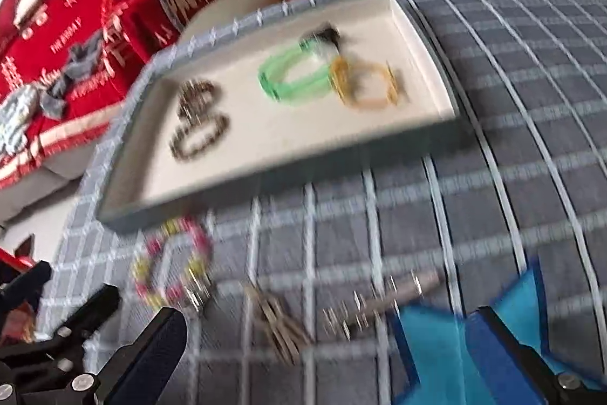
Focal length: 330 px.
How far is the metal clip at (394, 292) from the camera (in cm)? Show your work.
Actual span ≈ 6.6 cm
Endpoints: (326, 329), (436, 270)
Span in the image = √((436 - 326)² + (329 - 270)²) = 125 px
Distance = focal length · actual span / span in the image = 330 · 6.6 / 125 = 17.4 cm
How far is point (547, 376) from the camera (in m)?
0.063
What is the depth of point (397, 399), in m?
0.141
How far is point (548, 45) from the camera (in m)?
0.218
